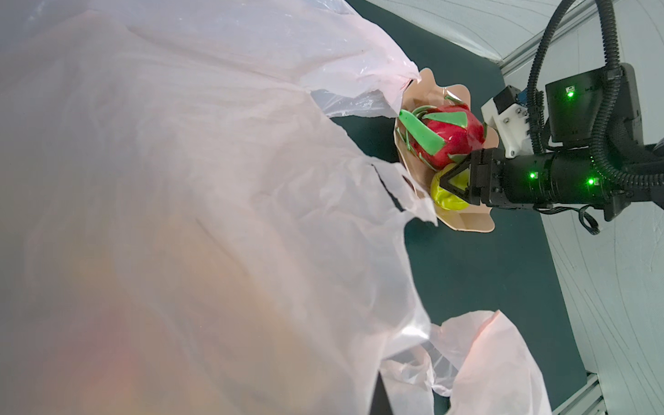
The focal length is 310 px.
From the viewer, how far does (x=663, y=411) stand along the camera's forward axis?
0.508 meters

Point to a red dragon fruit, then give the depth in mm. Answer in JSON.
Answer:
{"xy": [450, 135], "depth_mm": 414}

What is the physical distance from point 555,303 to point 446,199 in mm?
411

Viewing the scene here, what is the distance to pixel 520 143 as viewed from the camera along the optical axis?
0.347 meters

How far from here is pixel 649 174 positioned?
0.240m

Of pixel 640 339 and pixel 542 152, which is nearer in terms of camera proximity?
pixel 542 152

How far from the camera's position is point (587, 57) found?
0.631 metres

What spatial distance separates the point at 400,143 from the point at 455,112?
0.307 ft

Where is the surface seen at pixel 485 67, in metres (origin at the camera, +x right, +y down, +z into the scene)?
(0.372, -0.314, 0.718)

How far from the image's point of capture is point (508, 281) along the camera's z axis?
538 millimetres

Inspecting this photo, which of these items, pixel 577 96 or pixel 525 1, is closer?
pixel 577 96

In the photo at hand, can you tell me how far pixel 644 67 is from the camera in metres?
0.550

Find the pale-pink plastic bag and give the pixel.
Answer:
[164,189]

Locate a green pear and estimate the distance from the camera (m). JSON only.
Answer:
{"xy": [446, 195], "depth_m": 0.418}

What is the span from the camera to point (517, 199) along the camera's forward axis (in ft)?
1.109

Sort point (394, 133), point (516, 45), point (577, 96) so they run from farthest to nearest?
point (516, 45)
point (394, 133)
point (577, 96)

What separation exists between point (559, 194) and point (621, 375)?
0.554m

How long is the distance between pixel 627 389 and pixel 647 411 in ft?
0.139

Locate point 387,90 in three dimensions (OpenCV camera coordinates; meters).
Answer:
(0.071, -0.135, 0.384)

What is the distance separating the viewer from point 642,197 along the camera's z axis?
0.247m
